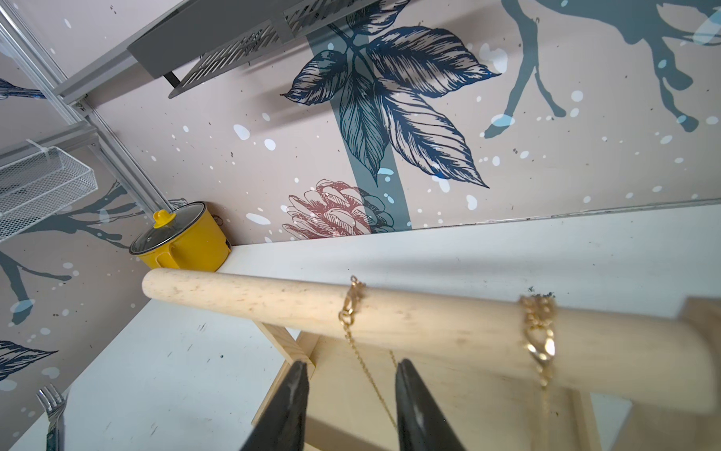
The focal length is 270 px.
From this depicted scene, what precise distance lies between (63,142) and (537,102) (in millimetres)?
837

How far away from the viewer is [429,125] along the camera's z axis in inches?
16.88

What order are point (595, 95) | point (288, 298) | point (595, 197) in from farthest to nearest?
point (595, 197) → point (595, 95) → point (288, 298)

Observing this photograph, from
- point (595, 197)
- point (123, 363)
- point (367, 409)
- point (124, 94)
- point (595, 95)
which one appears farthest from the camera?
point (124, 94)

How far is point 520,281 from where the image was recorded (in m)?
0.361

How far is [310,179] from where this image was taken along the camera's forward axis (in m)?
0.543

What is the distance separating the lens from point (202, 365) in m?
0.418

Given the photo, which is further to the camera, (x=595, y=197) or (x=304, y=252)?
(x=304, y=252)

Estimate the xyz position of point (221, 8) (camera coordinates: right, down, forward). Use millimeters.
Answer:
(-131, -189, 241)

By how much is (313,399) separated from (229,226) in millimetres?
502

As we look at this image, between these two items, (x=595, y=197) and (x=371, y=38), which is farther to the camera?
(x=595, y=197)

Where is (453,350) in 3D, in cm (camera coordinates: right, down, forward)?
(2.6, 3.3, 7.8)

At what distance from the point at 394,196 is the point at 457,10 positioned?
27.5 cm

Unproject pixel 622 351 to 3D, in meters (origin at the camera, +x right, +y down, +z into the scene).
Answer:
(0.063, 0.028, 0.068)

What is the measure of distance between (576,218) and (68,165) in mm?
908

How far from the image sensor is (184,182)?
637 mm

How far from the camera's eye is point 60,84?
0.499 meters

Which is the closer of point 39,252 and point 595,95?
point 595,95

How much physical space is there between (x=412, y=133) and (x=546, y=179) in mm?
219

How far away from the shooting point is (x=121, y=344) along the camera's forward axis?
1.705 feet

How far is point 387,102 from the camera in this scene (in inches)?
16.69

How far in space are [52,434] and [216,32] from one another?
1.955 ft

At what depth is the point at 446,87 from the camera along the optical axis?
15.44 inches
